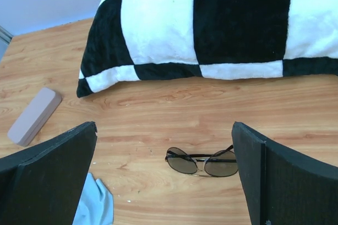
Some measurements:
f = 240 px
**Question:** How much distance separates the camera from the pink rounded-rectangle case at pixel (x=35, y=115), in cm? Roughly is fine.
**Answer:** Estimated at 62 cm.

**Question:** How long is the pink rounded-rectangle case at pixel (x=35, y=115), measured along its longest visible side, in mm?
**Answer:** Around 163 mm, longest side.

